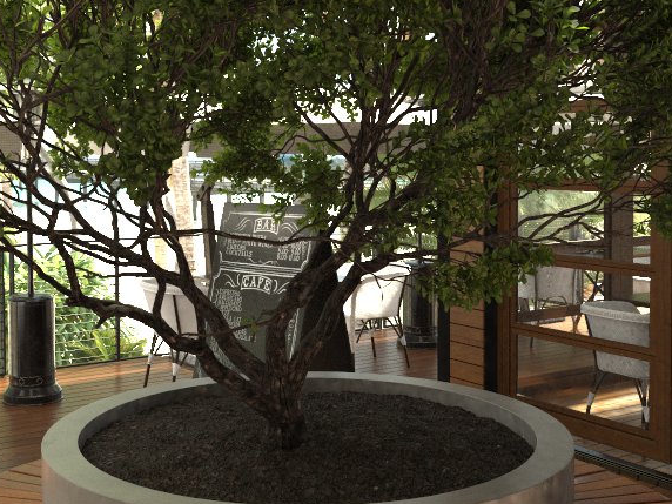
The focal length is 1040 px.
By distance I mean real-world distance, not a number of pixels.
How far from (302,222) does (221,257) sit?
2125mm

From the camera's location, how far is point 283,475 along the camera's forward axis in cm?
289

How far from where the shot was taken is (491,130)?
2.04m

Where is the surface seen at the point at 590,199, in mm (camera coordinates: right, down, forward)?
(1441, -304, 5986)

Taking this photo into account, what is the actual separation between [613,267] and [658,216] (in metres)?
3.32

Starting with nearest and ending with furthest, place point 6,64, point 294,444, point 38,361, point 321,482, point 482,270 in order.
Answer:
point 482,270
point 321,482
point 294,444
point 6,64
point 38,361

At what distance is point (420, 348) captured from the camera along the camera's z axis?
885cm

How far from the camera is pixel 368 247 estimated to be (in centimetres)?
201

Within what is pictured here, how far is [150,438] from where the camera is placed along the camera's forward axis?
3249mm

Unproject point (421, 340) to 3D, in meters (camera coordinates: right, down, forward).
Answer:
(0.71, 0.74, 8.86)

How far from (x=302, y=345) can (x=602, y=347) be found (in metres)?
3.30

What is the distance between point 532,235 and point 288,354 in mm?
2640

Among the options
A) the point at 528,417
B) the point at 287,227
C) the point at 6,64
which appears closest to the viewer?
the point at 528,417

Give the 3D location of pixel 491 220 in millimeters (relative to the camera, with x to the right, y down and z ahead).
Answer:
(304, -63, 2059)

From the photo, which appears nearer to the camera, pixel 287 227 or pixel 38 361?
pixel 287 227

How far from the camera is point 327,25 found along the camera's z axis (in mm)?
1818

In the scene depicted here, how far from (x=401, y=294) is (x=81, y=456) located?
5.25 meters

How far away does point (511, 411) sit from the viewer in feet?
11.5

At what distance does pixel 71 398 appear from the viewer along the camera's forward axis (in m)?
7.14

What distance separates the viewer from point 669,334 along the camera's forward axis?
559 centimetres

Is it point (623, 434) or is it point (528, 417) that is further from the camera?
point (623, 434)

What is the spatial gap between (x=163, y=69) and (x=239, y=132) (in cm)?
239
